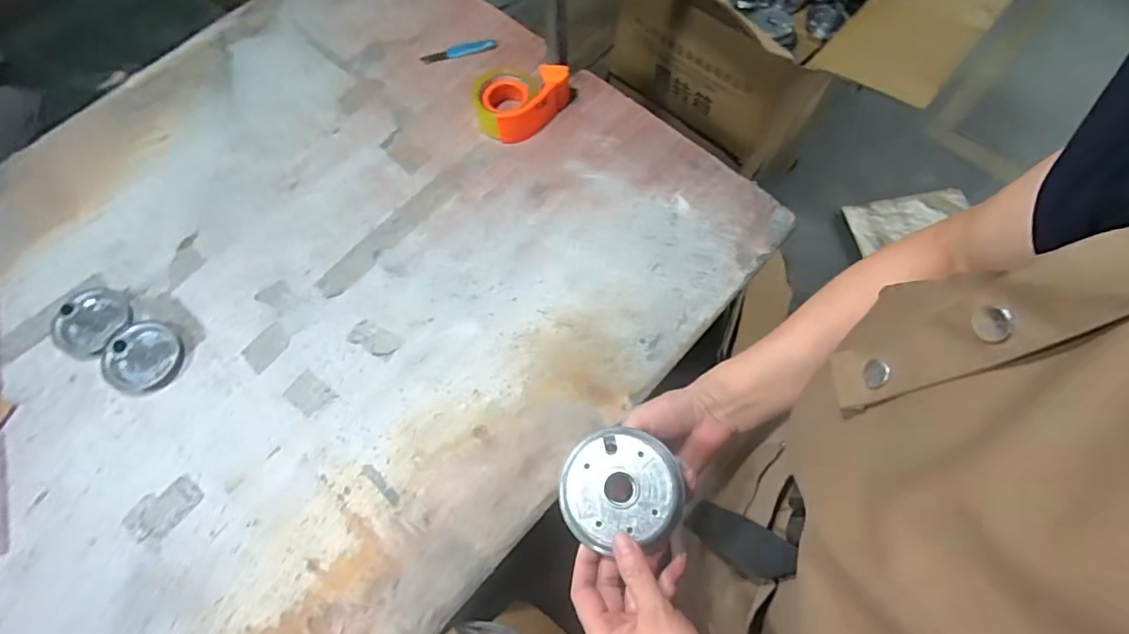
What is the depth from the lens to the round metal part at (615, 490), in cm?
40.7
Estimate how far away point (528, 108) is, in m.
0.840
